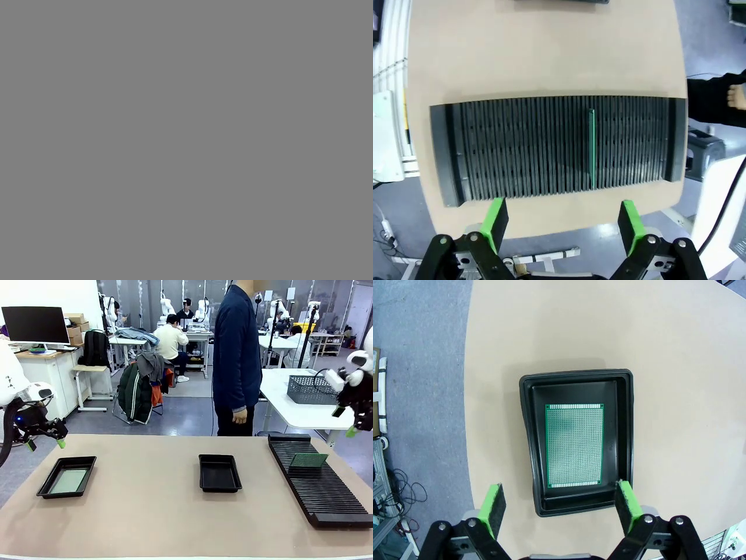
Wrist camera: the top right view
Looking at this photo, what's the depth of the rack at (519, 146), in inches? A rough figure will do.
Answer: That's 14 inches.
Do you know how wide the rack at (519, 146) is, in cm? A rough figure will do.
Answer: About 18 centimeters across.
